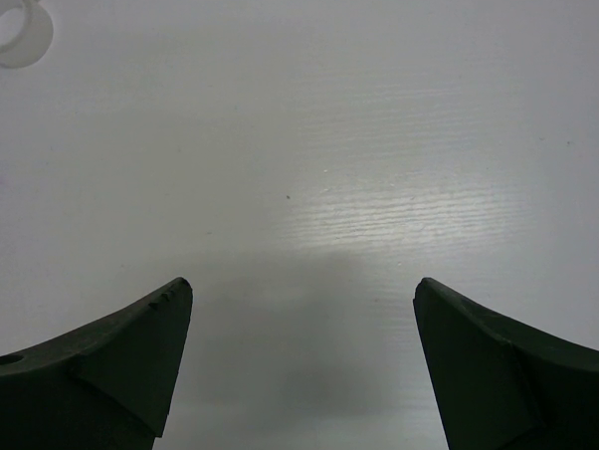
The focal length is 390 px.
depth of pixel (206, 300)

24.7 centimetres.

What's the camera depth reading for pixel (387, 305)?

23.8 centimetres.

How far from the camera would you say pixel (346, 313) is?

24.0 centimetres.

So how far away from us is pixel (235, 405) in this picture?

24.1 centimetres.

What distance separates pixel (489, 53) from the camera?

24.4 centimetres.

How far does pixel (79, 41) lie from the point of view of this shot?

26.8 centimetres.

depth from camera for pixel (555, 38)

24.1 centimetres.

